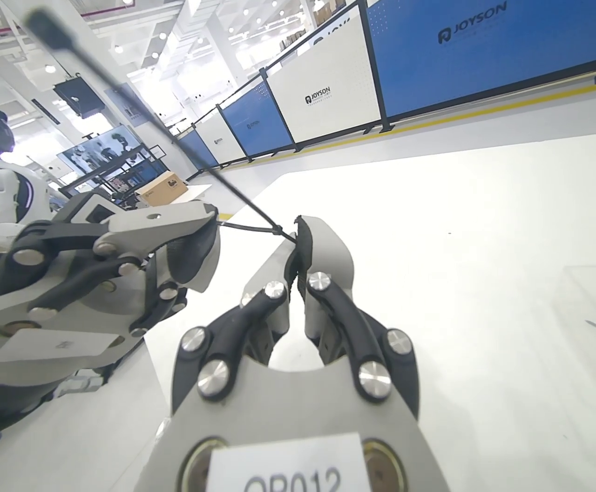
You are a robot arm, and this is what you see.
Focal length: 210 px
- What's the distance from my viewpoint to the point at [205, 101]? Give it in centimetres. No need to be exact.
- 444 cm
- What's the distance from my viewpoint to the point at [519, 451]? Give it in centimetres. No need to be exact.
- 13 cm
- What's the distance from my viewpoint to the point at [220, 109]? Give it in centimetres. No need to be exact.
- 300 cm
